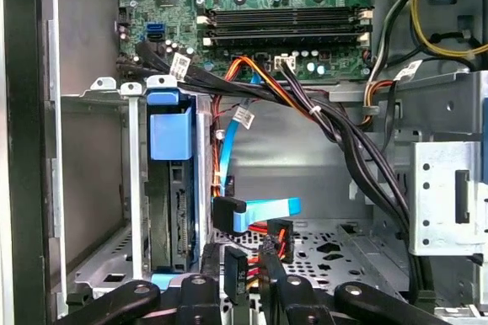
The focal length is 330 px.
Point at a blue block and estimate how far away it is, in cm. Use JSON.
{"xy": [170, 135], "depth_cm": 18.9}
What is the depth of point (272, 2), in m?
0.320
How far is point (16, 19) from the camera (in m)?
0.176
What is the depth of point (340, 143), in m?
0.254
